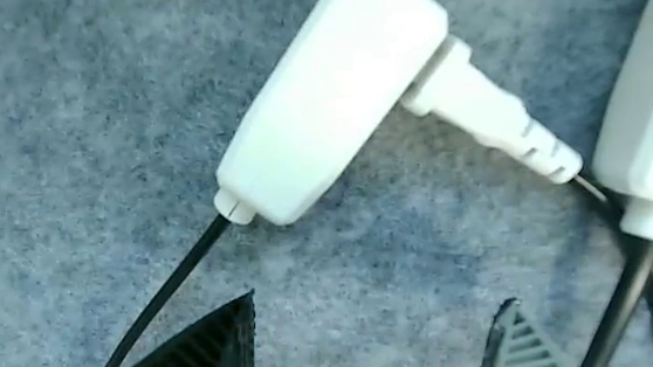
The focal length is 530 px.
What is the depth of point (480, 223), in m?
0.128
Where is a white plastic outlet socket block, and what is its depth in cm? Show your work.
Position in the image: (373, 28)
Endpoints: (277, 66), (369, 137)
Size in pixels = sqrt((369 - 277)^2 + (137 - 66)^2) = 116 px
True size ≈ 2.1 cm
Depth = focal length * true size / size in pixels = 530 * 2.1 / 116 = 9.6 cm
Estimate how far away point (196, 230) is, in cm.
14.1
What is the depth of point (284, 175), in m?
0.103
